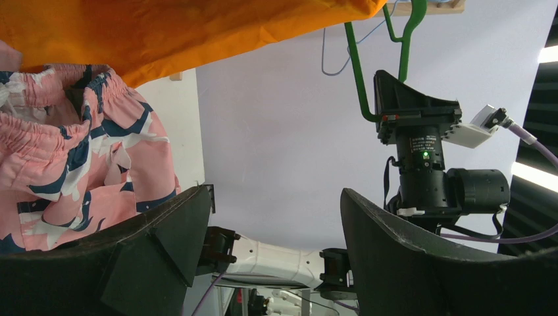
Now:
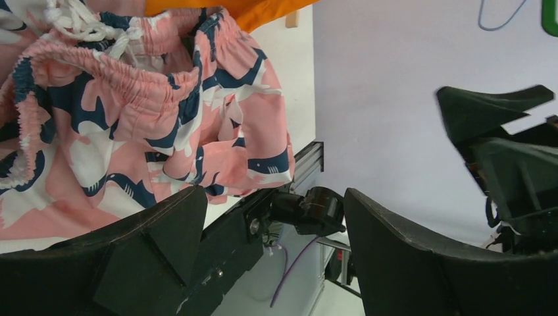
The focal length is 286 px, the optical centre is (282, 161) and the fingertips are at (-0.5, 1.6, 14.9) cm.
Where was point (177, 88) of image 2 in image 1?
[69, 138]
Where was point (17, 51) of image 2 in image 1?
out of view
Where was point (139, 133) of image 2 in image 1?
[22, 181]
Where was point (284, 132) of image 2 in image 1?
[172, 175]
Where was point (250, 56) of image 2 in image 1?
[137, 109]
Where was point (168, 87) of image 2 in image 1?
[60, 138]
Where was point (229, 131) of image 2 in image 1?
[117, 176]
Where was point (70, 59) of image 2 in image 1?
out of view
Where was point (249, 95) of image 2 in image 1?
[136, 142]
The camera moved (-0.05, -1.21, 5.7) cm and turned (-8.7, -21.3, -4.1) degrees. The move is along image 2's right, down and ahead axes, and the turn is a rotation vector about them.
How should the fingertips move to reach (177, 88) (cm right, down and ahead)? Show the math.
In image 1: (69, 138)
Lens distortion: small, but there's too little parallax to triangulate reliably
Depth: about 18.1 cm
Right of the camera = (x - centre x) * depth / focal length = (177 - 282) * 18.1 / 286 = -6.6 cm
Down from the camera = (y - centre y) * depth / focal length = (88 - 161) * 18.1 / 286 = -4.6 cm
From the fingertips = (right, down, depth) - fingertips = (-6.6, -4.6, 18.1) - (-0.5, 1.6, 14.9) = (-6.1, -6.2, 3.2) cm
Between the fingers? no
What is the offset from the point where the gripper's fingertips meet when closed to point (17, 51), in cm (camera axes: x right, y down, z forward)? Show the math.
In image 1: out of view, so can't triangulate
Depth: about 18.5 cm
Right of the camera: about -17.4 cm
Down from the camera: about -7.2 cm
From the fingertips = (right, down, depth) - fingertips = (-17.4, -7.2, 18.5) - (-0.5, 1.6, 14.9) = (-16.9, -8.8, 3.6) cm
Between the fingers? no
